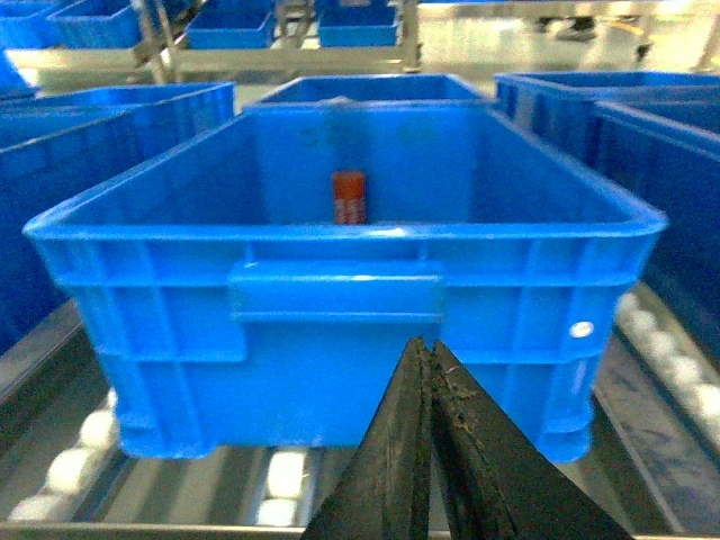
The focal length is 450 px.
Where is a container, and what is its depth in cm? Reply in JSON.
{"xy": [249, 321], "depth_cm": 22.1}
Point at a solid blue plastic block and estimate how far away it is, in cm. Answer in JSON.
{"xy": [658, 149], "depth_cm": 47.2}
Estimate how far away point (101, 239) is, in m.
0.220
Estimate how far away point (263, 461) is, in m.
0.310
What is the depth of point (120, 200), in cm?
29.6
